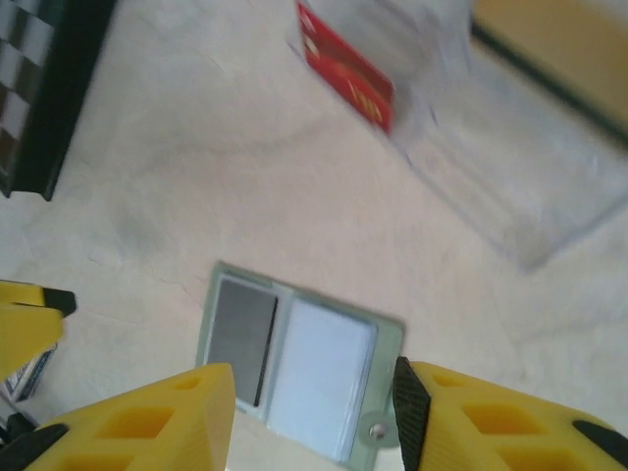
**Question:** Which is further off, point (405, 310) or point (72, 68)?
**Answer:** point (72, 68)

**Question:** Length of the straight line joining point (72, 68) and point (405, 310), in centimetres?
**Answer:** 39.5

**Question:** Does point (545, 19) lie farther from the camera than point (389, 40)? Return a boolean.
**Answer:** False

